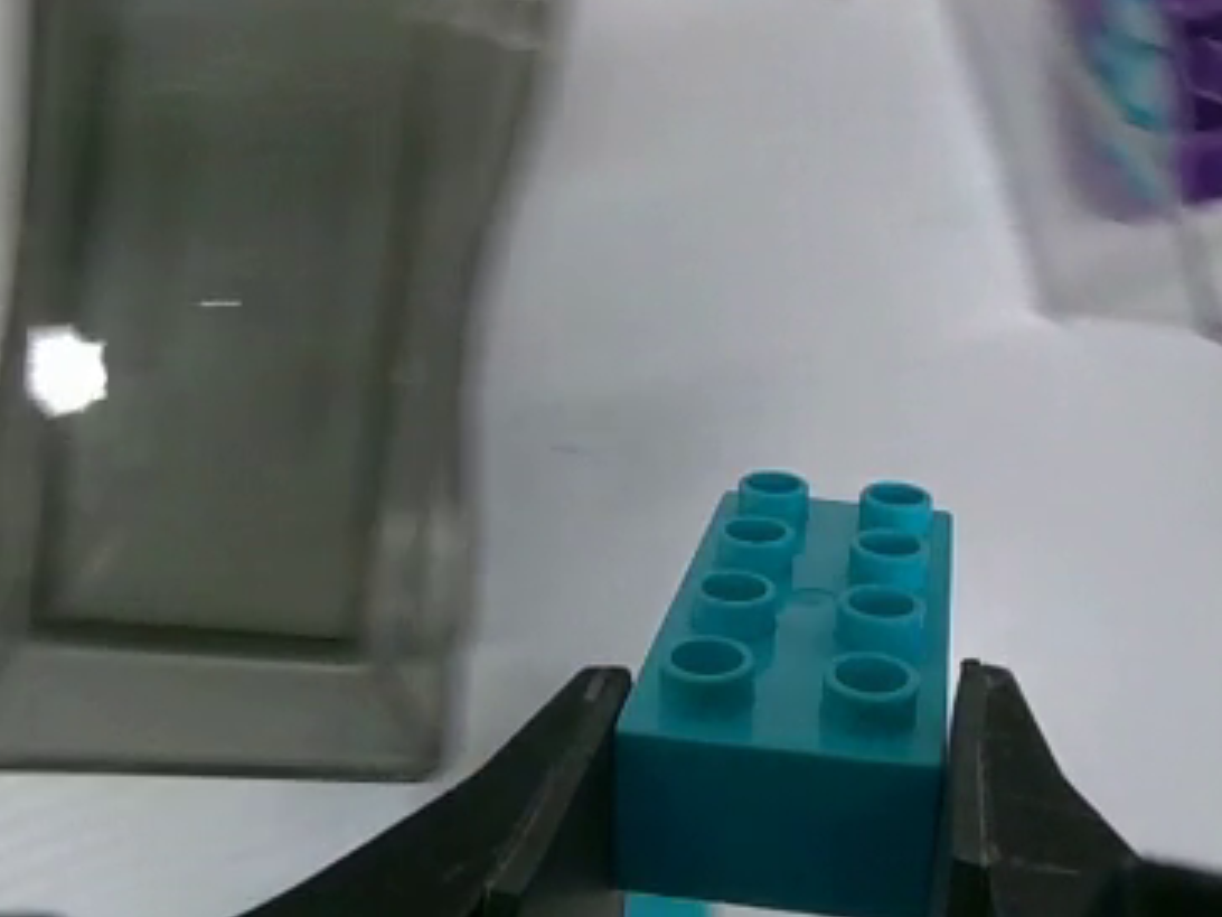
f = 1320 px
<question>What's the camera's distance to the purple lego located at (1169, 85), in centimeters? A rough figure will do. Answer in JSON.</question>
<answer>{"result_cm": 30}</answer>
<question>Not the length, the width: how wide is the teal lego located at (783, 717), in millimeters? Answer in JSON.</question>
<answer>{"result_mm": 31}</answer>
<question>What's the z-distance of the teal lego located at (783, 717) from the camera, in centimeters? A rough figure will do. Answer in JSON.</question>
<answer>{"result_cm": 13}</answer>
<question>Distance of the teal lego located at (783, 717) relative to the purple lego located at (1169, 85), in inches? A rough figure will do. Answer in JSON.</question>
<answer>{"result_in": 9}</answer>
